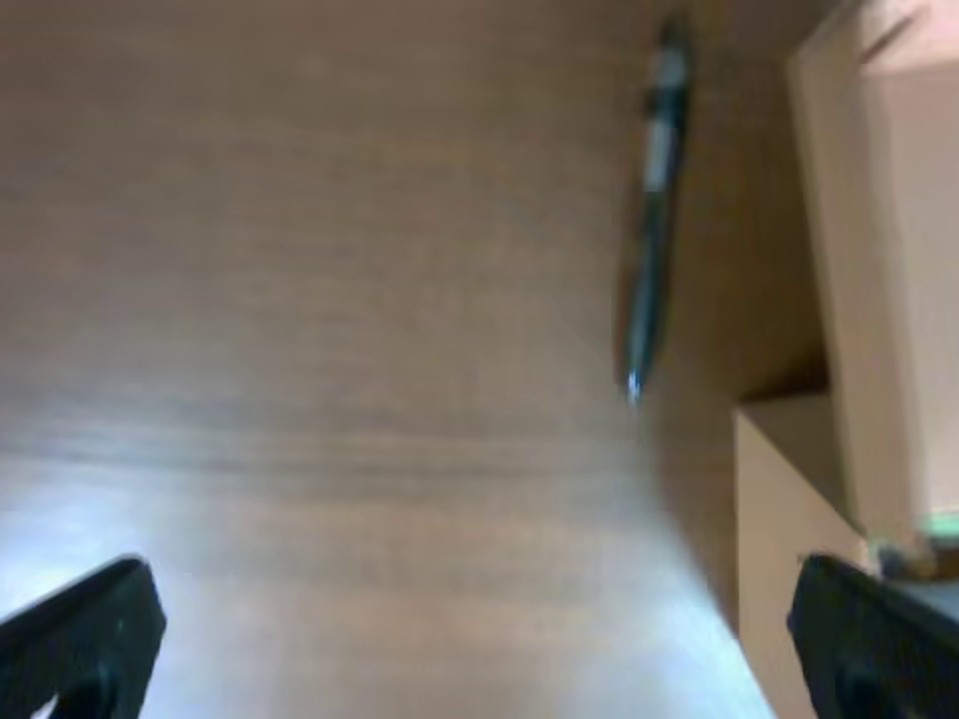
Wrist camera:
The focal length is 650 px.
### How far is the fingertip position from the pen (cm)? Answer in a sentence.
Distance is 19.7 cm.

